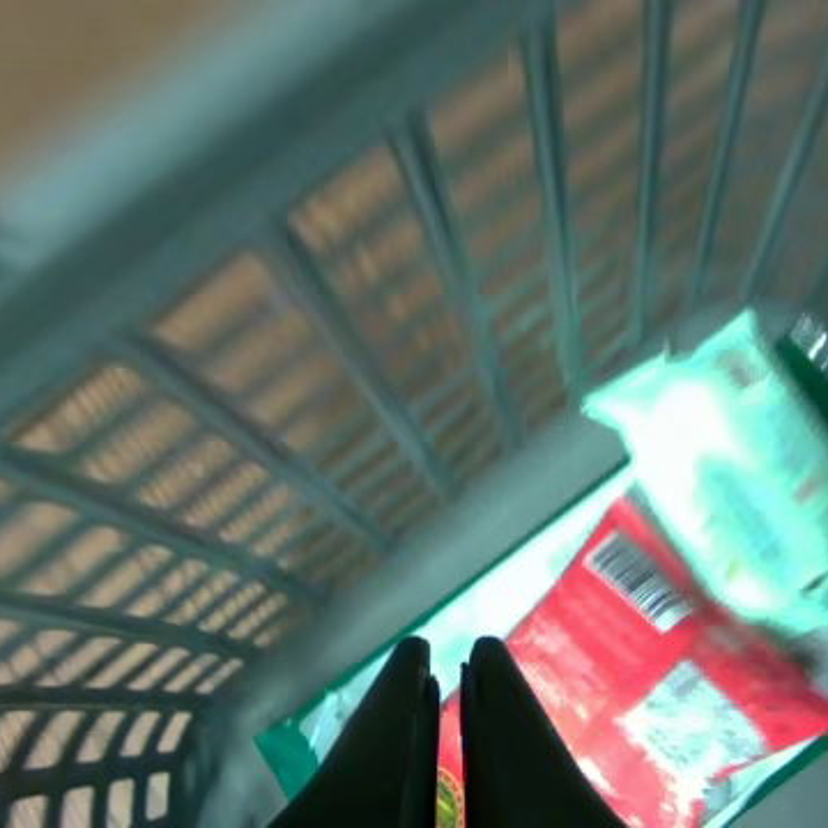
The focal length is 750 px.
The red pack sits 217mm from the gripper's fingertips.
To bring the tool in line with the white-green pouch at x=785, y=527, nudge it right.
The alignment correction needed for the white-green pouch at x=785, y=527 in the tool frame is 134mm right and 94mm down.
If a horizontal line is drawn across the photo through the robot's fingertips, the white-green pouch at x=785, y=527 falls above it.
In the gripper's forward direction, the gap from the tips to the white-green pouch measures 169mm.
